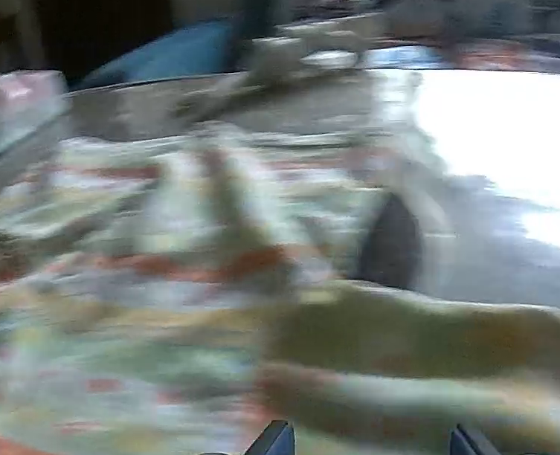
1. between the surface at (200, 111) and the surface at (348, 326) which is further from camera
the surface at (200, 111)
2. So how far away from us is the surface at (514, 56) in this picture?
about 141 centimetres
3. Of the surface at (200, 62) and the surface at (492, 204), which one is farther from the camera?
the surface at (200, 62)
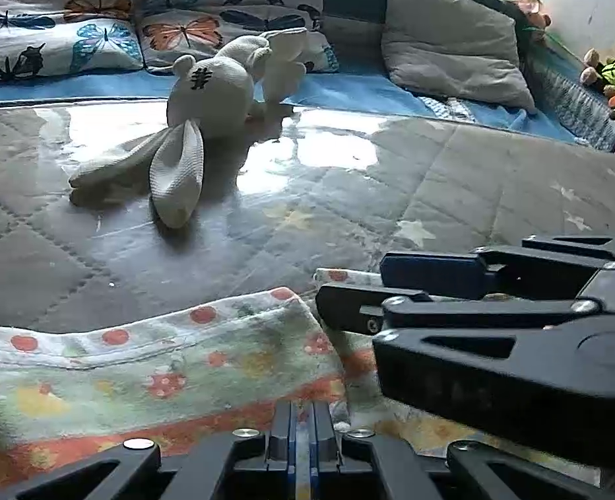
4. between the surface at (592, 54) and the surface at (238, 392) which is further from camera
the surface at (592, 54)
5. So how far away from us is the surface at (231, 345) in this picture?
about 18 centimetres
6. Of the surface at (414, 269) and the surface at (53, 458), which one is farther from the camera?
the surface at (414, 269)
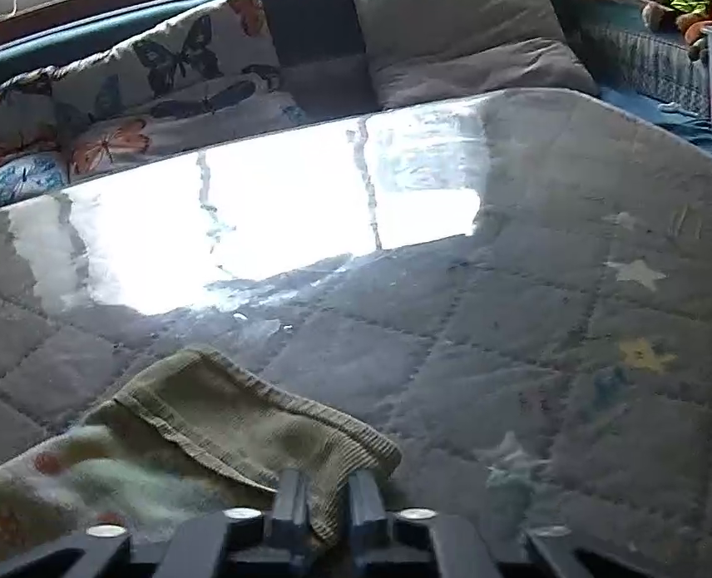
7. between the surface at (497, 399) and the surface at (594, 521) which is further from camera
the surface at (497, 399)
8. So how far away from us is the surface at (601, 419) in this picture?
about 19 centimetres
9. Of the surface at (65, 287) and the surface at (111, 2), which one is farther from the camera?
the surface at (111, 2)
